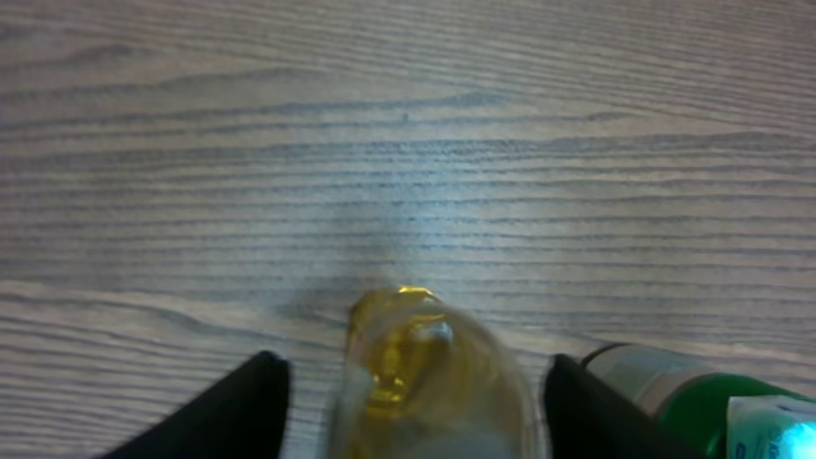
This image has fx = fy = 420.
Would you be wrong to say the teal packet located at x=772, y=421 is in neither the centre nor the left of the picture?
no
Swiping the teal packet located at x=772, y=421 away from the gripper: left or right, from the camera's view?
right
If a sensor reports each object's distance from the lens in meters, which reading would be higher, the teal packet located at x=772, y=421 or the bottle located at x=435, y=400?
the bottle
